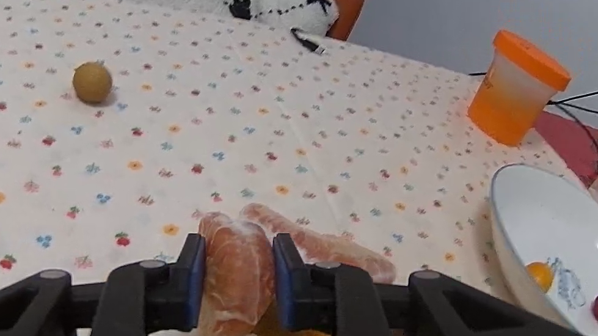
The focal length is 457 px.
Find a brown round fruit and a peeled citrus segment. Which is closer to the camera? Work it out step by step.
Brown round fruit: pixel (92, 82), depth ≈ 28.0 cm
Peeled citrus segment: pixel (238, 279), depth ≈ 12.5 cm
Comparison: 12.5 < 28.0
Answer: peeled citrus segment
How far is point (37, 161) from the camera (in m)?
0.231
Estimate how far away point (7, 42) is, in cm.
31.7
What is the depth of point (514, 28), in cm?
107.3
